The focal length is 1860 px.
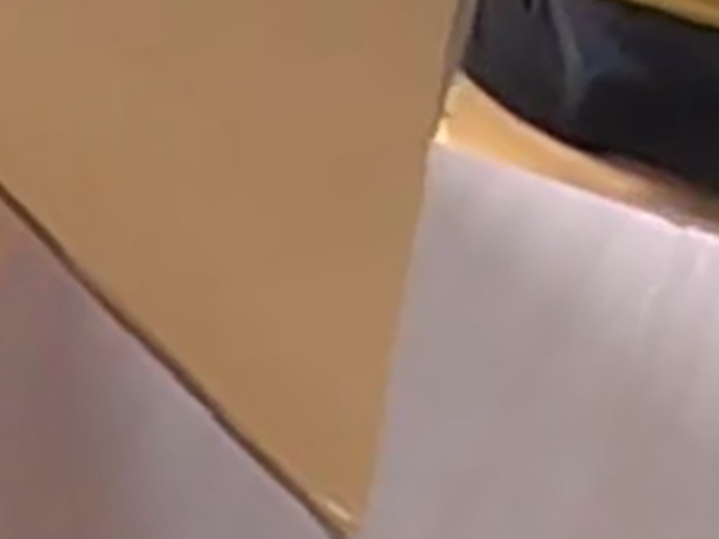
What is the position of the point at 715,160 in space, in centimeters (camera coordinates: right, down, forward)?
(24.7, -7.5, 135.3)

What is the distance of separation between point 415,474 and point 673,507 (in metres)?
0.088

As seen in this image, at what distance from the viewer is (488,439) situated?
0.663 meters

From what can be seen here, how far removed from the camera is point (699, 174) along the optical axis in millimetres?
1365

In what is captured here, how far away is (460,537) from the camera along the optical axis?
623 millimetres

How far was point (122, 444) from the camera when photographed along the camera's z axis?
63.3cm

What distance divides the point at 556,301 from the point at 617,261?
0.136ft

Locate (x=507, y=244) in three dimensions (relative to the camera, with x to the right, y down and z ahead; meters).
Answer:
(0.057, -0.009, 0.745)

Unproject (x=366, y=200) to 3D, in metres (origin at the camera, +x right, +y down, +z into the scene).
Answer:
(0.002, -0.020, 0.548)

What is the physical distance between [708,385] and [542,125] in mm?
732

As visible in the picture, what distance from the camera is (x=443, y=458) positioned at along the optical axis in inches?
25.68

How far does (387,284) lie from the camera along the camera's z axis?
20.88 inches

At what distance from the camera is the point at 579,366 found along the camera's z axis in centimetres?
70.3

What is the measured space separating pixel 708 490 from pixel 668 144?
735mm

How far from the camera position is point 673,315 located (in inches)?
28.94

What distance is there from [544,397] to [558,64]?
735 mm

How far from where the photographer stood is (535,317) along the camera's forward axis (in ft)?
2.355
